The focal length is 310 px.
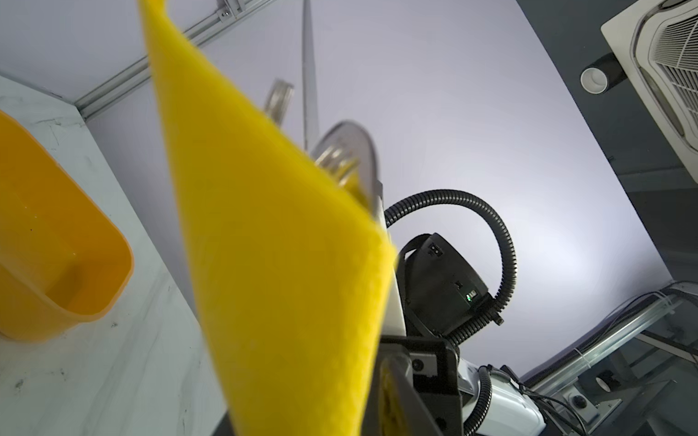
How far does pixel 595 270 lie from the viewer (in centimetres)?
75.4

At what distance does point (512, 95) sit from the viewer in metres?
0.714

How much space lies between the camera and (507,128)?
71.8 cm

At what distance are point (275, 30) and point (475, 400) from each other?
0.719 m

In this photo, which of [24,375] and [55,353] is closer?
[24,375]

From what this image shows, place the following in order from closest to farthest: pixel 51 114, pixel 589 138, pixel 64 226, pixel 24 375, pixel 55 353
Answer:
pixel 24 375 → pixel 55 353 → pixel 64 226 → pixel 51 114 → pixel 589 138

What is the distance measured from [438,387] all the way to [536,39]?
0.804m

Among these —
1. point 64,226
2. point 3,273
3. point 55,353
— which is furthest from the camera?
point 64,226

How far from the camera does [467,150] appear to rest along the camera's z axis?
2.346 ft

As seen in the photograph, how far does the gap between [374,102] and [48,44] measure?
0.603 m

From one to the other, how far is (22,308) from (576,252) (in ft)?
3.113

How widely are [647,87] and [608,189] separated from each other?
1500 millimetres

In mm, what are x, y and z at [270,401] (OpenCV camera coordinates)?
(-14, 31, 57)

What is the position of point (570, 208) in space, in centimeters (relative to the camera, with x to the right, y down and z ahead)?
(50.2, -2.2, 74.0)

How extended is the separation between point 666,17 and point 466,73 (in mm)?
1519

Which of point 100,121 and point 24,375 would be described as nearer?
point 24,375

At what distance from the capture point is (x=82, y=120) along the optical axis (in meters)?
0.582

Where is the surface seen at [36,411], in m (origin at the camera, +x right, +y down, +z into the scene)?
(-0.297, 0.171, 0.286)

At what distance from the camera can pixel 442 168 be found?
0.714m

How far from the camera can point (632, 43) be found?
1.663 meters

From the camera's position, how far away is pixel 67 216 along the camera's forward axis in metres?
0.386

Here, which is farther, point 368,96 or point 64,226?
point 368,96

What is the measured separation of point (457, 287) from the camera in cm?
23.3
